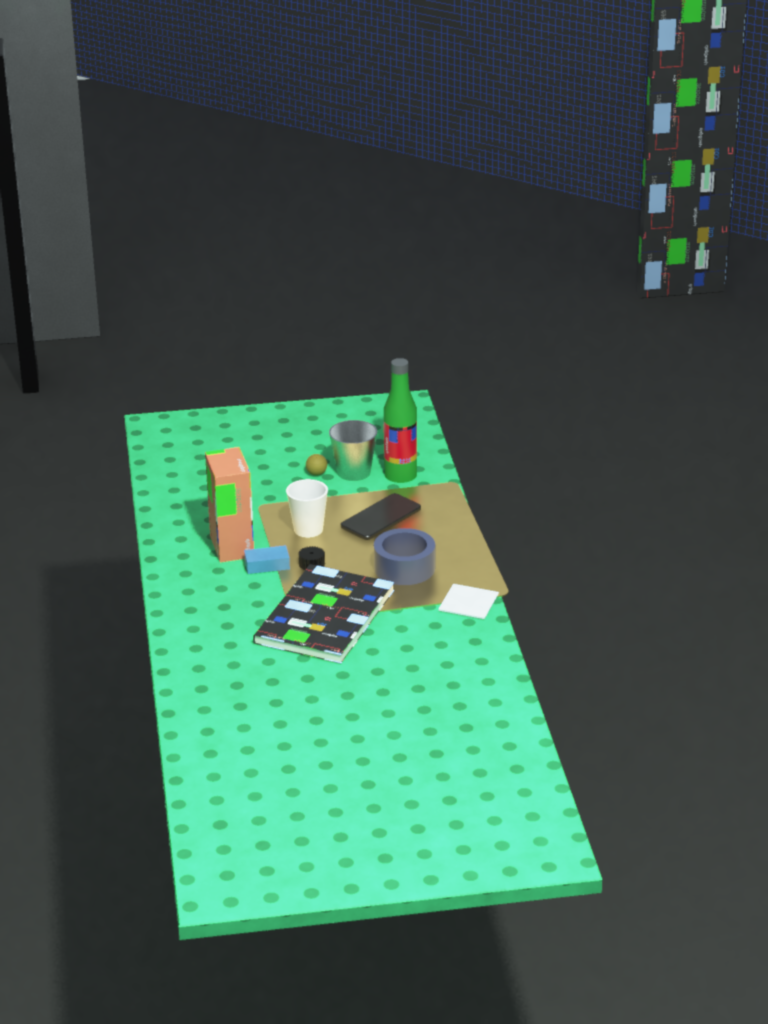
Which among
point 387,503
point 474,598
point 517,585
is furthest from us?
point 517,585

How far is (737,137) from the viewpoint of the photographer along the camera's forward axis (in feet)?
21.74

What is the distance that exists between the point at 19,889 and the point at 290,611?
1.00m

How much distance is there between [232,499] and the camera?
3718mm

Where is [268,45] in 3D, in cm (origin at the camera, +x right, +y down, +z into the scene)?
(-39.1, -158.1, 746.6)

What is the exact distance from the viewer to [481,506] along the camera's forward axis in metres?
5.42

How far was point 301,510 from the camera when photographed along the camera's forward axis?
3.80 meters

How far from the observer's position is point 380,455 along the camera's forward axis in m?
4.08

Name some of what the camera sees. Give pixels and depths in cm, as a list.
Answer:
- bottle (400, 427): 393.7 cm
- cup (353, 448): 395.6 cm

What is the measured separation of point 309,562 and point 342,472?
1.021 ft

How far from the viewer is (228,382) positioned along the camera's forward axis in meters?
5.99

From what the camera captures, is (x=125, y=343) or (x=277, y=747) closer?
(x=277, y=747)

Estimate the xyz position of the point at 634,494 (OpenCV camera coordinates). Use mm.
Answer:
(621, -43, 5462)

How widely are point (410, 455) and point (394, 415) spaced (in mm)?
89

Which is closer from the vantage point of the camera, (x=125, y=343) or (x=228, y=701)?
(x=228, y=701)

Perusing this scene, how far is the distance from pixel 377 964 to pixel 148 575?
34.47 inches

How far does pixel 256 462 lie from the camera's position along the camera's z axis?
4.07 meters

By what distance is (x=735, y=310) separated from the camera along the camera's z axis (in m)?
6.33
